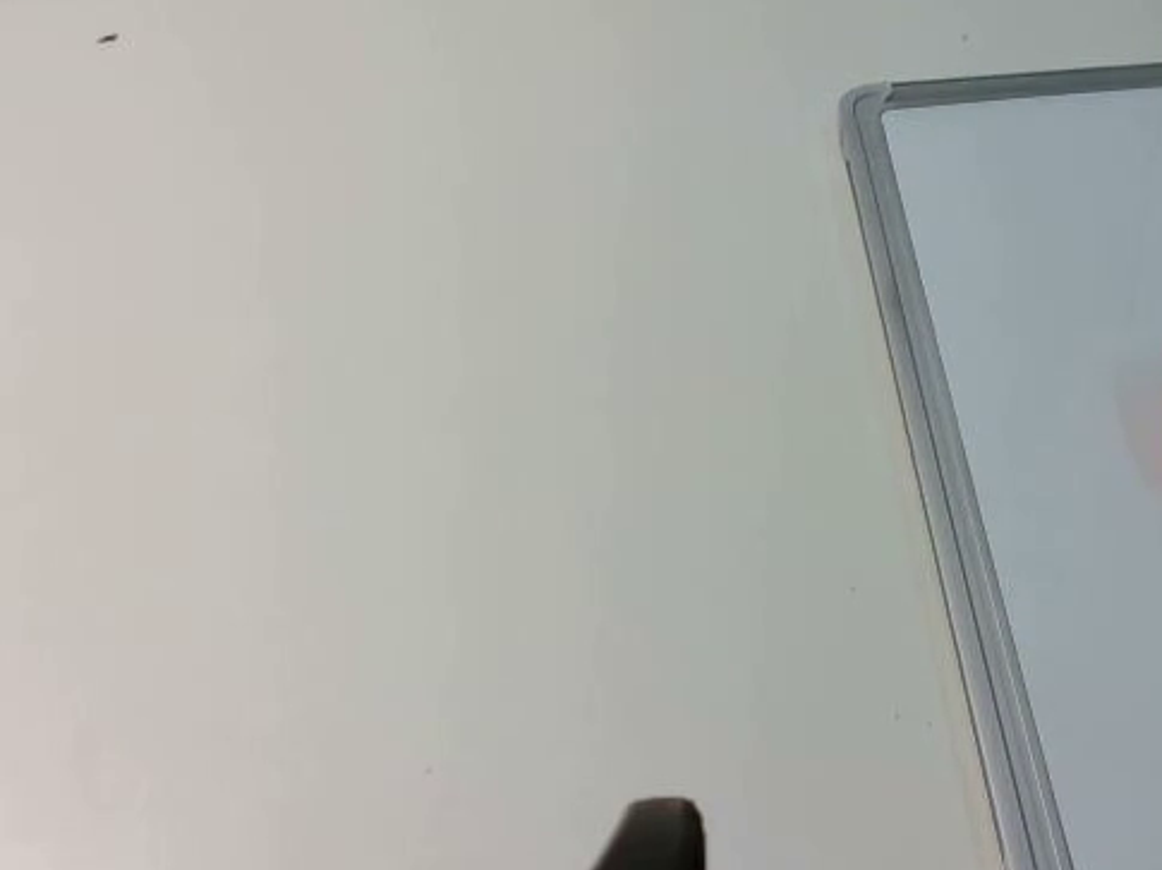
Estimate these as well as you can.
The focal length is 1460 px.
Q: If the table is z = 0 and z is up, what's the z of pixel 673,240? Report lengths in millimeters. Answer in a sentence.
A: It's 0 mm up.
